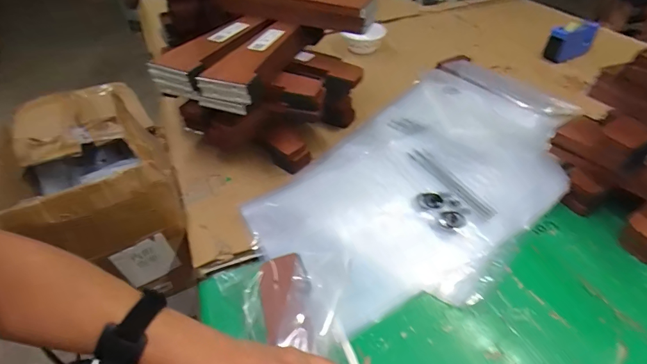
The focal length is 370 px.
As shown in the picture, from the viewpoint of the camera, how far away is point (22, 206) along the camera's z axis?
430mm

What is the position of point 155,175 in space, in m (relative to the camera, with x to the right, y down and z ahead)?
(-0.222, -0.009, 0.494)

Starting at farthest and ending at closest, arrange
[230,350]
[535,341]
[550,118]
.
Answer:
1. [550,118]
2. [535,341]
3. [230,350]

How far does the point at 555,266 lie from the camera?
50.7 cm

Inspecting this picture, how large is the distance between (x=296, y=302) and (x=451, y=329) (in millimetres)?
192

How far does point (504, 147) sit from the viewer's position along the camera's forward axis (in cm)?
67.2

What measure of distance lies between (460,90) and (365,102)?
317 millimetres

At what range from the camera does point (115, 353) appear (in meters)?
0.318

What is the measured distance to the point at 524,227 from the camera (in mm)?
559

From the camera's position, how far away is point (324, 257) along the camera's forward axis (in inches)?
20.21

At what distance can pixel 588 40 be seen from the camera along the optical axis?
0.894 meters

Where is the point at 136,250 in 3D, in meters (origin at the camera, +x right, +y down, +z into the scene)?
(-0.270, 0.099, 0.539)

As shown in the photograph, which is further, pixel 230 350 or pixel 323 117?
pixel 323 117

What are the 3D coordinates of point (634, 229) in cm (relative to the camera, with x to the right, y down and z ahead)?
(42.6, 6.5, 51.2)

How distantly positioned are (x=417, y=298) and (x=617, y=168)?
33.4 cm

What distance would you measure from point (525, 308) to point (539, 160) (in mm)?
280

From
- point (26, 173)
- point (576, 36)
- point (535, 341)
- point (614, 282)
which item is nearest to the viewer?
point (535, 341)

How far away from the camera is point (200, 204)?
631 mm

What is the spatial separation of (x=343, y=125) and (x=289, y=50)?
18.1 centimetres

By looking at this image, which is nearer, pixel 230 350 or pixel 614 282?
pixel 230 350

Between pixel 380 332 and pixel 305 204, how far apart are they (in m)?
0.222

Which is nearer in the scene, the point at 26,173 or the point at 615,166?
the point at 615,166

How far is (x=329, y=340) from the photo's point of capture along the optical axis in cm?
42.7
